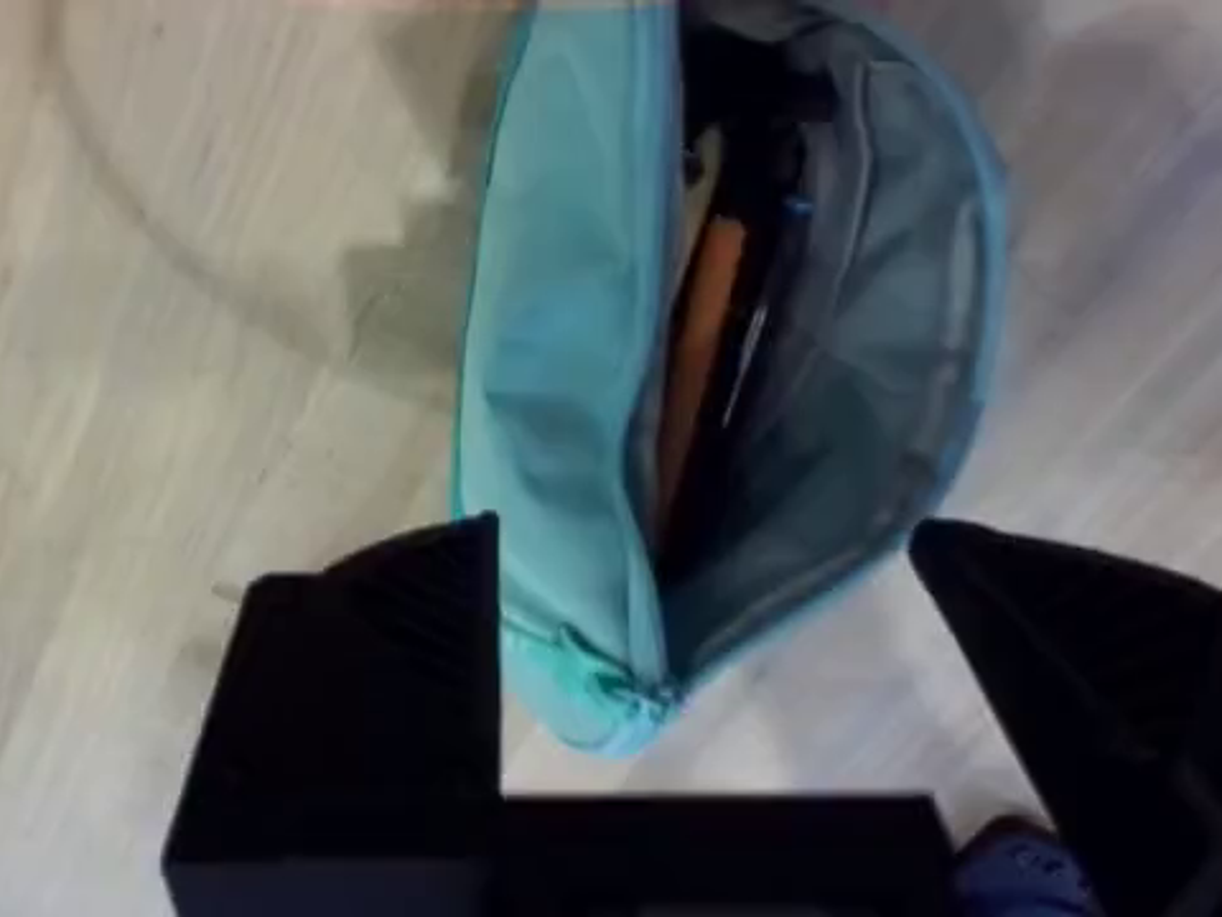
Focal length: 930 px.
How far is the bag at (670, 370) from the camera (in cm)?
22.3
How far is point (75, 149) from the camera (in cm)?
26.7
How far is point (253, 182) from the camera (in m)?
0.271
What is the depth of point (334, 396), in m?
0.304
